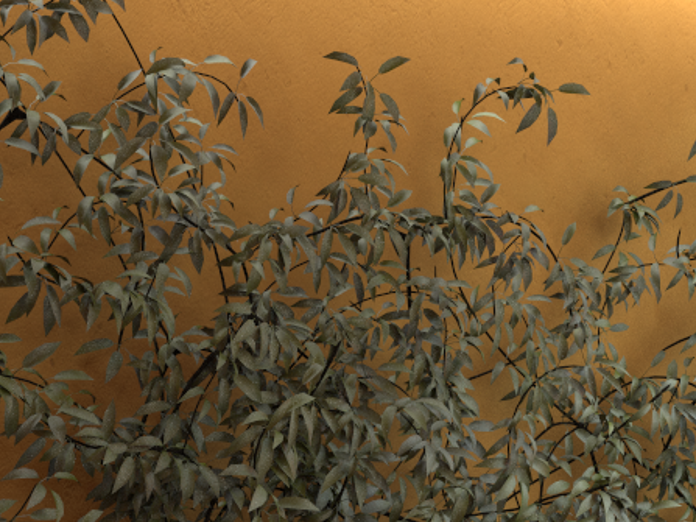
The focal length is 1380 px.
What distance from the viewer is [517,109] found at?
11.6ft

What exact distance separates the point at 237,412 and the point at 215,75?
2.61ft

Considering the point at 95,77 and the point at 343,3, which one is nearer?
the point at 95,77

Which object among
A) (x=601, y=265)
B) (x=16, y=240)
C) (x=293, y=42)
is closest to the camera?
(x=16, y=240)

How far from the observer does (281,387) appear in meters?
2.96

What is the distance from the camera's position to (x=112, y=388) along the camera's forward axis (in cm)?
306

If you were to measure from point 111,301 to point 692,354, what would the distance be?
1709mm

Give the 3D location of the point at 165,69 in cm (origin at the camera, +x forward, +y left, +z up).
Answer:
(293, 37, 39)

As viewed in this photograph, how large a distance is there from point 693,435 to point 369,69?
4.02 feet

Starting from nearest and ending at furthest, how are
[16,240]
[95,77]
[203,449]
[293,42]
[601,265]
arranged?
[16,240]
[203,449]
[95,77]
[293,42]
[601,265]

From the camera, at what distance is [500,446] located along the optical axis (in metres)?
2.96

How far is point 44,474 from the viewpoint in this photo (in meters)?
2.99

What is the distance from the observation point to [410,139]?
3.41m

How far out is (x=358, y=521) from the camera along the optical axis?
2909 millimetres

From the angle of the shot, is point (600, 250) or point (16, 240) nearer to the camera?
point (16, 240)

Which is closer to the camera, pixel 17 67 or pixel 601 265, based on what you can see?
pixel 17 67

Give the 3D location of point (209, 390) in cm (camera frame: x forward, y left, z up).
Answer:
(315, 31, -29)

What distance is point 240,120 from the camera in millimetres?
2945

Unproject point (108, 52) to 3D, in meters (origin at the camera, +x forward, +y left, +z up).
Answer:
(3.12, 0.52, 0.45)

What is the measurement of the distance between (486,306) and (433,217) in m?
0.32

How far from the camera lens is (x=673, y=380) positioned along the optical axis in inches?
126

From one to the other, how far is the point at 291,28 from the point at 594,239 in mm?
962

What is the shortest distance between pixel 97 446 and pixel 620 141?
163cm
